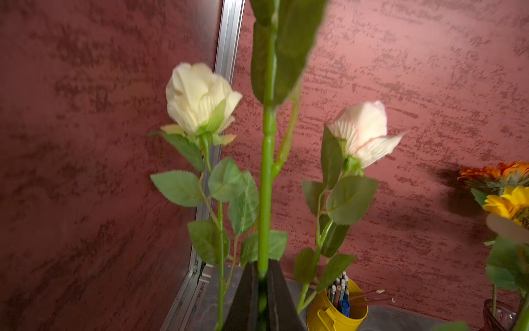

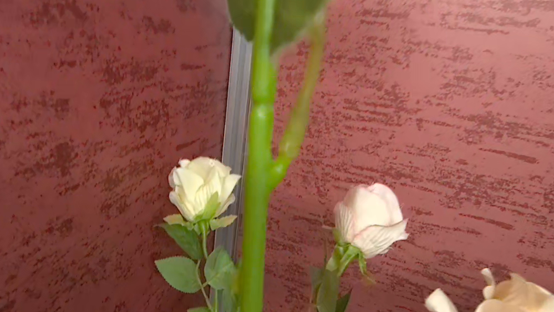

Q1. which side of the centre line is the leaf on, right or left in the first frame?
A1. Left

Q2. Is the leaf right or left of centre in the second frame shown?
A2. Left

